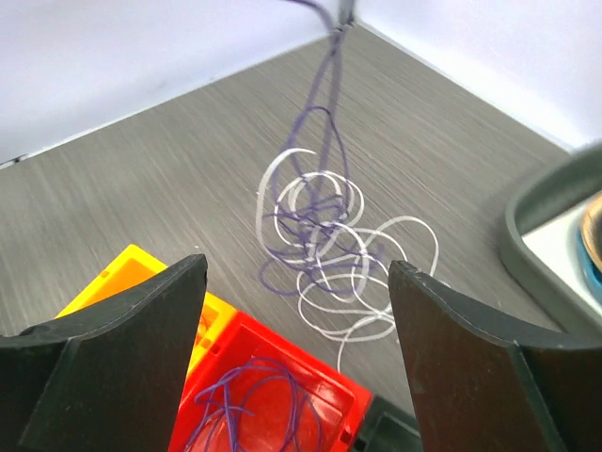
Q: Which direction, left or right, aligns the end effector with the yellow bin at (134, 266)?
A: Left.
